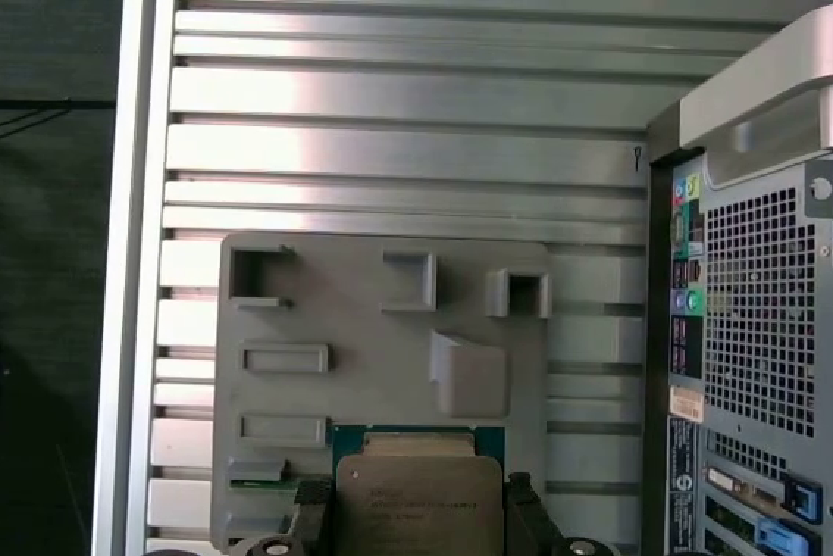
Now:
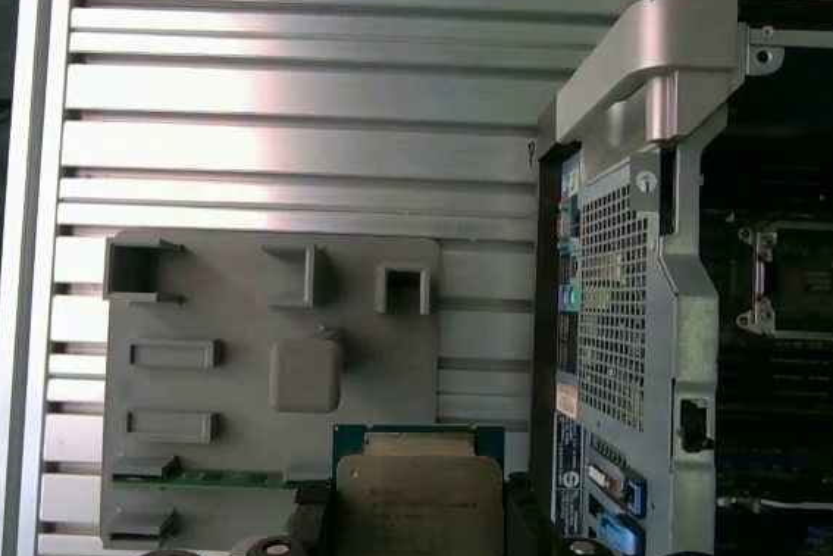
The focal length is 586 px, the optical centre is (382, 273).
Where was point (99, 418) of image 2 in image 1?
[207, 423]
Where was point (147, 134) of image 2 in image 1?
[253, 137]
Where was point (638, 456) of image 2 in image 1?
[803, 461]
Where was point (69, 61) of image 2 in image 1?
[174, 63]
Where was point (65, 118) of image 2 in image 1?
[170, 121]
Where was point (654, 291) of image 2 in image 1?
[828, 298]
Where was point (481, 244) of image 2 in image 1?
[588, 248]
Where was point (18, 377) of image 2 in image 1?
[124, 381]
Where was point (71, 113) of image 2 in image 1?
[174, 116]
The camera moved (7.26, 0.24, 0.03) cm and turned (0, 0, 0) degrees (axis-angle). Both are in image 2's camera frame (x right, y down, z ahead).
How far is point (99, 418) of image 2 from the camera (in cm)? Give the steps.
In image 1: (207, 423)
Lens distortion: small
Without the rotation = (207, 423) rotated by (0, 0, 0) degrees = (207, 423)
Parallax in x = 207 - 99 = 108 px
Pixels from centre = 207 - 382 = -175 px
Depth = (focal length * move right - pixels from centre * move ahead) / parallax = (586 * 7.26 - (-175) * 0.03) / 108 = (4254.36 - (-5.25)) / 108 = 4259.61 / 108 = 39.4 cm
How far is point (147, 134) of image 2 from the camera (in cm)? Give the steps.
In image 1: (253, 137)
Lens distortion: small
Without the rotation = (253, 137) rotated by (0, 0, 0) degrees = (253, 137)
Parallax in x = 253 - 147 = 106 px
Pixels from centre = 253 - 382 = -129 px
Depth = (focal length * move right - pixels from centre * move ahead) / parallax = (586 * 7.26 - (-129) * 0.03) / 106 = (4254.36 - (-3.87)) / 106 = 4258.23 / 106 = 40.2 cm
